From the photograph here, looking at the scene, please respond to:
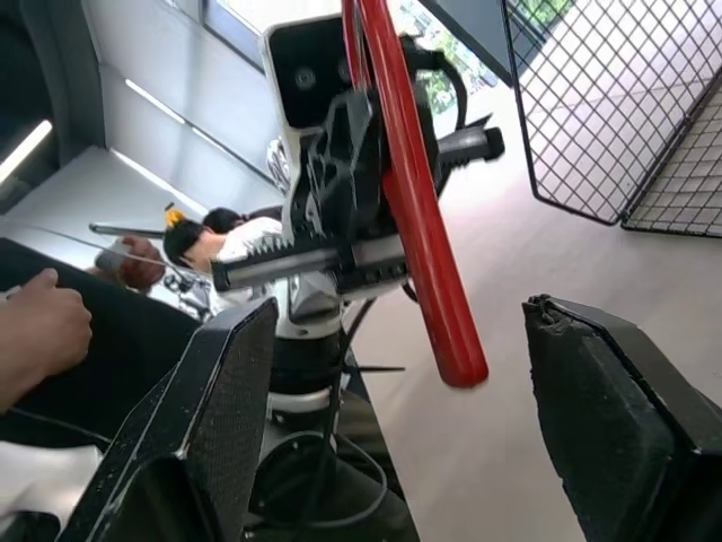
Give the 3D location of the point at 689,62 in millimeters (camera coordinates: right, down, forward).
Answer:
(264, -164, 347)

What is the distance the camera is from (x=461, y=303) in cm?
8.6

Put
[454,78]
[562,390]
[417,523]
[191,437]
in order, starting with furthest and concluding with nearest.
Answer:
[417,523] > [454,78] > [562,390] > [191,437]

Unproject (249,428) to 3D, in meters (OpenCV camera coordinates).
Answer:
(-0.018, 0.028, 0.077)

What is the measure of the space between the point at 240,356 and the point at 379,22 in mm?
75

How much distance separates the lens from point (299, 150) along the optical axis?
19.0 cm

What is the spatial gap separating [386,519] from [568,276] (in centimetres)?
22.5

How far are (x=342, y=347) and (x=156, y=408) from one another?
0.255m

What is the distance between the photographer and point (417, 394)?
0.408 metres

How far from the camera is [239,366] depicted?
7.7 centimetres

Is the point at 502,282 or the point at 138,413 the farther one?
the point at 502,282

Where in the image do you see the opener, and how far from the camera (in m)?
[416,203], 0.087 m

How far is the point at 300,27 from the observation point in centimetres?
17.4

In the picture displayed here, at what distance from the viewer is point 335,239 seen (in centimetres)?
15.1

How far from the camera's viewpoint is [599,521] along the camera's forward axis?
0.226 feet

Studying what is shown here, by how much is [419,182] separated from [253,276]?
0.076 meters

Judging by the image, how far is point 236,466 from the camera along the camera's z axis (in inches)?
2.75

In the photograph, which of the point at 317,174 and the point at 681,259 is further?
the point at 681,259
